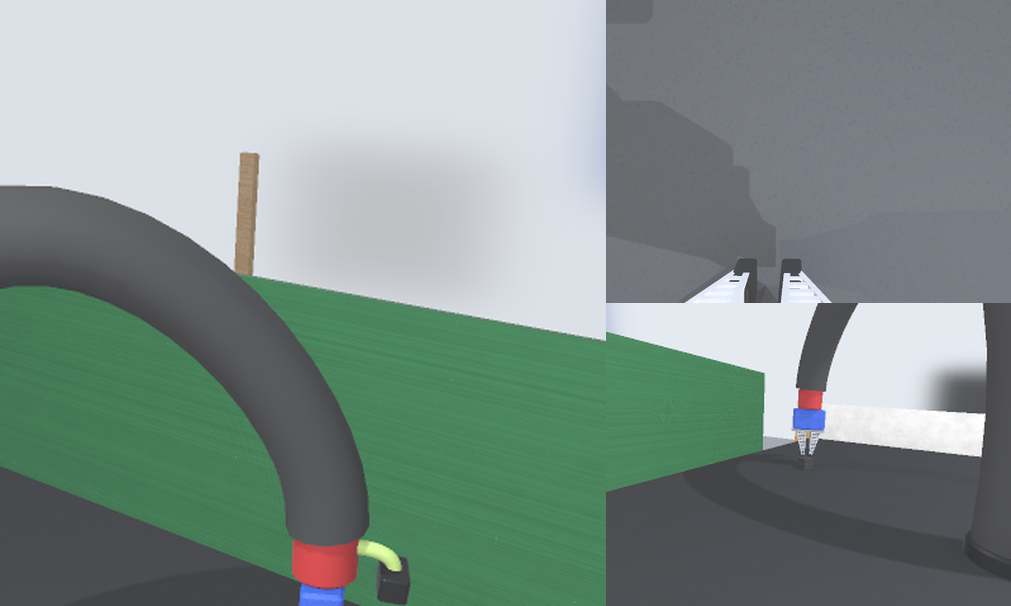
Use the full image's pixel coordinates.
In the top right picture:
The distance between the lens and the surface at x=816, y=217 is 14.9 cm.
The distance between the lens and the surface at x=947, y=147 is 14.8 cm.
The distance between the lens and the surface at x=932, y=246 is 15.2 cm.
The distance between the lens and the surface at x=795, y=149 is 14.6 cm.
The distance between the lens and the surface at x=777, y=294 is 15.1 cm.
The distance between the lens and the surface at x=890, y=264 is 15.1 cm.
